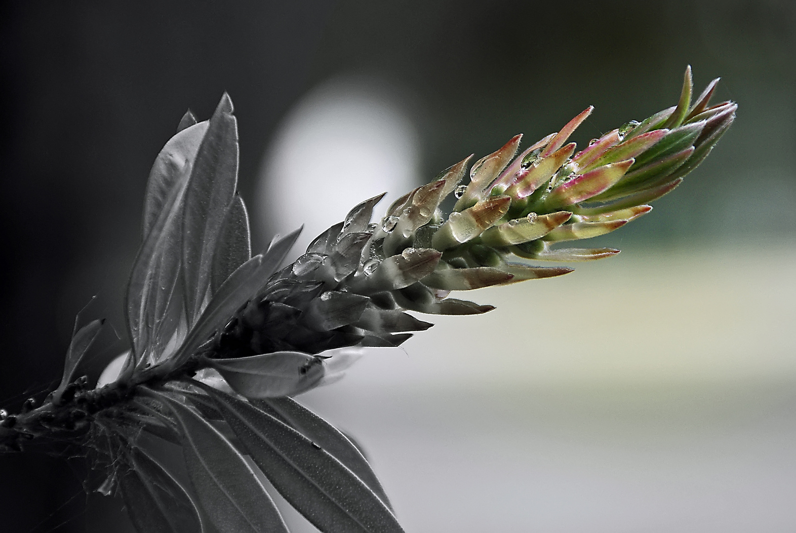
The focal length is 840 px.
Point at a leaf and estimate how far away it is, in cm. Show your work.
Pixel: (208, 205)
Edge pixels: (188, 323), (227, 95)
Size in the image = √((227 − 188)² + (323 − 95)²) = 231 px
Real size ≈ 4.0 cm
Depth = focal length × real size / size in the image = 840 × 4.0 / 231 = 14.5 cm
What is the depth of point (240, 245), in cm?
14.8
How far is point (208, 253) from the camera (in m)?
0.146
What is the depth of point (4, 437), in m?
0.147
